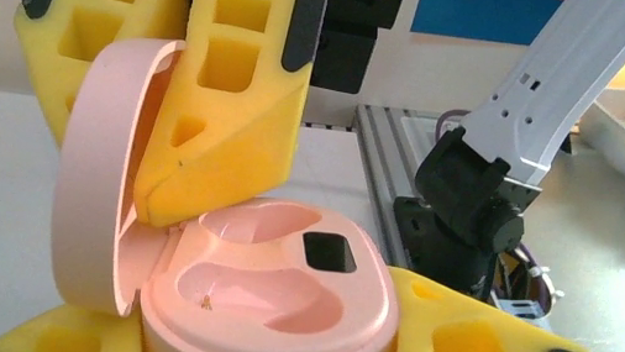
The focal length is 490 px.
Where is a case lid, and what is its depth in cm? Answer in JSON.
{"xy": [105, 255], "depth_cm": 6.4}
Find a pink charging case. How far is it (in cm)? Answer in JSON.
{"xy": [264, 295], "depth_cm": 7.0}
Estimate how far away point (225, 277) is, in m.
0.073
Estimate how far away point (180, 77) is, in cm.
8.8
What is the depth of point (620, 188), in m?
0.638
